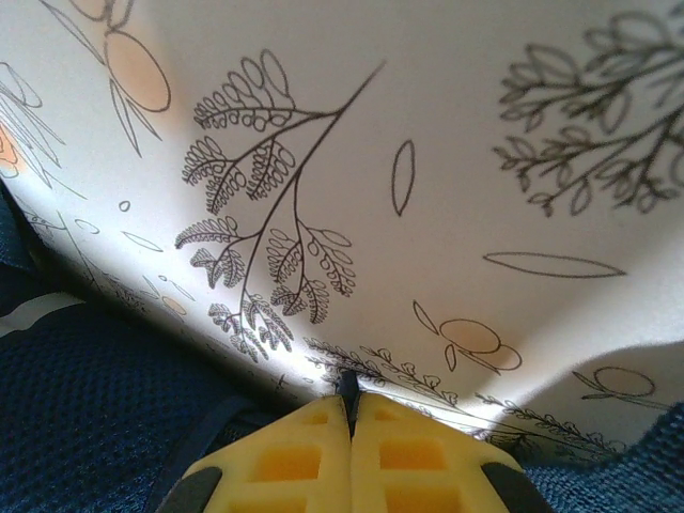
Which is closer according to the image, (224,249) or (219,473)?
(219,473)

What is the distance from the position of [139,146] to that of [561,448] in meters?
0.093

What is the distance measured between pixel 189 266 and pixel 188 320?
43mm

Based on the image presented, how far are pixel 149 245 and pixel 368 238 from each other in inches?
2.67

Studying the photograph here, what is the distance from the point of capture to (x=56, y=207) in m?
0.115

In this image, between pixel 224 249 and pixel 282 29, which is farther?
pixel 224 249

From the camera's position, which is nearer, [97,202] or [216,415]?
[97,202]

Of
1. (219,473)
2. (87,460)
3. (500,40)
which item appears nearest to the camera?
(500,40)

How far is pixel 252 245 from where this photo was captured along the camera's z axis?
3.00 inches

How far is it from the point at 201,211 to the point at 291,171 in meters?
0.028

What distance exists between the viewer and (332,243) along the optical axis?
0.207 feet

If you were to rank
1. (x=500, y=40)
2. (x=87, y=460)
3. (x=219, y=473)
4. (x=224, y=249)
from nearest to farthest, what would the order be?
1. (x=500, y=40)
2. (x=219, y=473)
3. (x=224, y=249)
4. (x=87, y=460)

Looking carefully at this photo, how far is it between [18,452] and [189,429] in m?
0.043

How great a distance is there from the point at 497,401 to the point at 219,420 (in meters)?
0.083

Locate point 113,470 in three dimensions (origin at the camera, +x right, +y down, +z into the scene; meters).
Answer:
(-0.062, 0.058, 0.111)

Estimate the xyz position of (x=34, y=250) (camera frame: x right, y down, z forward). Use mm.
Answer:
(-130, -2, 172)

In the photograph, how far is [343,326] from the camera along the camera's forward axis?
3.28 inches

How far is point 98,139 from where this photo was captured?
74 mm

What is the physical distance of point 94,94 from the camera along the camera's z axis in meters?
0.064

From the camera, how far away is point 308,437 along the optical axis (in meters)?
0.072

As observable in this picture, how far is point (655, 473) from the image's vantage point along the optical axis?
6.0 cm

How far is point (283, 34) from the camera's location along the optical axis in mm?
40

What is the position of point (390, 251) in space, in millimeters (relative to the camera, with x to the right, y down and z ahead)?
(6, -1, 58)
